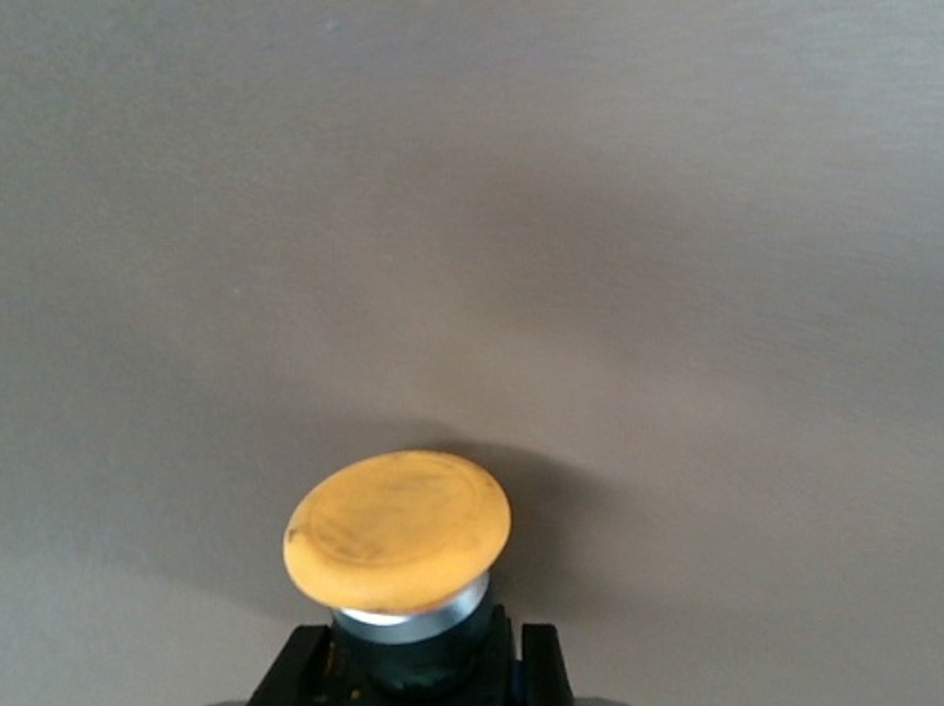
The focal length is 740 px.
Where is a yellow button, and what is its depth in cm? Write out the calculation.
Position in the image: (408, 525)
Endpoints: (288, 531), (508, 531)
Size in the image = 508 − 288 = 220 px
Actual size ≈ 3.6 cm
Distance = focal length × actual size ÷ size in the image = 740 × 3.6 ÷ 220 = 12.1 cm
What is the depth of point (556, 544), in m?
0.16
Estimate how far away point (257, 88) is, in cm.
12.0
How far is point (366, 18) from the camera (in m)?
0.11
